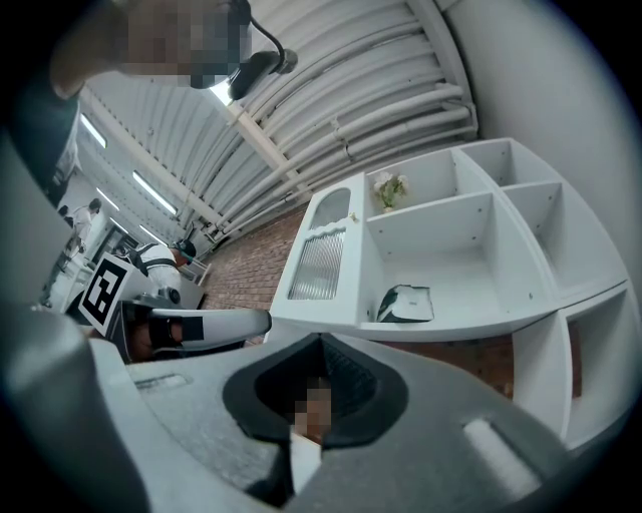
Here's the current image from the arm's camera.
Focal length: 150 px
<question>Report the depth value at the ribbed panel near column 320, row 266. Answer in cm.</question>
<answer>48 cm</answer>
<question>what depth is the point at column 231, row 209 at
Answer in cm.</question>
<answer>206 cm</answer>
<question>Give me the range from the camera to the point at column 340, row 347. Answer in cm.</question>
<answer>9 cm</answer>
